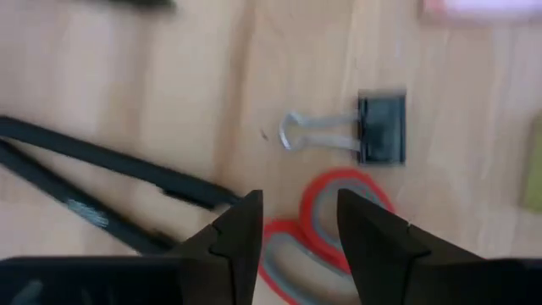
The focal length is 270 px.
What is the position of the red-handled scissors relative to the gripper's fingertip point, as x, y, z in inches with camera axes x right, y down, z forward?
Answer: 0.2, 0.8, 1.0
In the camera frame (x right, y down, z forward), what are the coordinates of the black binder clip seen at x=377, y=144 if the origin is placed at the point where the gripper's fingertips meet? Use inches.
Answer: 1.5, -0.9, 0.6
